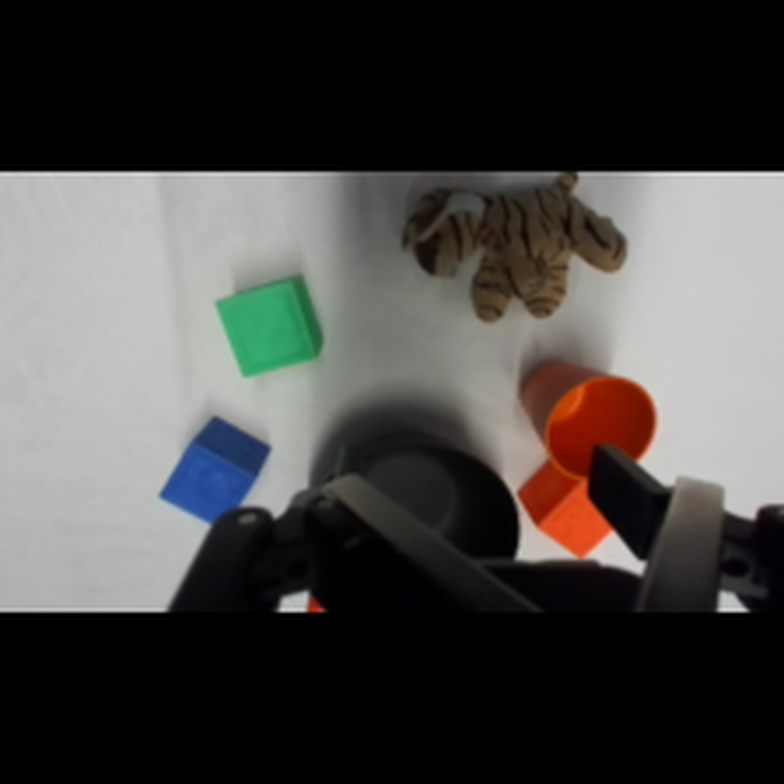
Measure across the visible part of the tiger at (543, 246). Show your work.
Physical size ≈ 12.7 cm
Edges: (420, 263), (621, 236)
Size in the image = √((621 - 420)² + (263 - 236)²) = 203 px
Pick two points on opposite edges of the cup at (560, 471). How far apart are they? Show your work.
Physical size ≈ 13.6 cm
Edges: (536, 524), (605, 375)
Size in the image = √((605 - 536)² + (524 - 375)²) = 164 px
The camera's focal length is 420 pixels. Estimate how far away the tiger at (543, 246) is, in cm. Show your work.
Depth = focal length × physical size / size in the image = 420 × 12.7 / 203 = 26.3 cm
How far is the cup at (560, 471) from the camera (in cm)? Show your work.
Depth = focal length × physical size / size in the image = 420 × 13.6 / 164 = 34.8 cm
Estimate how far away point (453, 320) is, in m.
0.35
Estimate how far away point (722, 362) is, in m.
0.37
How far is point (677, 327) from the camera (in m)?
0.36
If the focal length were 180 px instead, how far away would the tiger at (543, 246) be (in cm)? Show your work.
Depth = focal length × physical size / size in the image = 180 × 12.7 / 203 = 11.3 cm
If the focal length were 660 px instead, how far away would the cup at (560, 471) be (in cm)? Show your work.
Depth = focal length × physical size / size in the image = 660 × 13.6 / 164 = 54.7 cm
